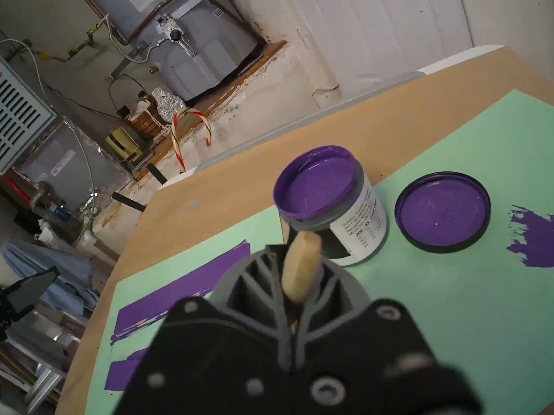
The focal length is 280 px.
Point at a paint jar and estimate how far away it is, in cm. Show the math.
Pixel: (323, 192)
Opposite edges: (300, 155), (356, 263)
Size in pixels = sqrt((356 - 300)^2 + (263 - 155)^2) = 122 px
Physical size: about 9.9 cm
Distance from the camera = focal length * physical size / size in pixels = 280 * 9.9 / 122 = 22.7 cm
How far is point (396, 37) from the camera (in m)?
1.163
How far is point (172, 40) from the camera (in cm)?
133.3
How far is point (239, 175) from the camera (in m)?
0.427
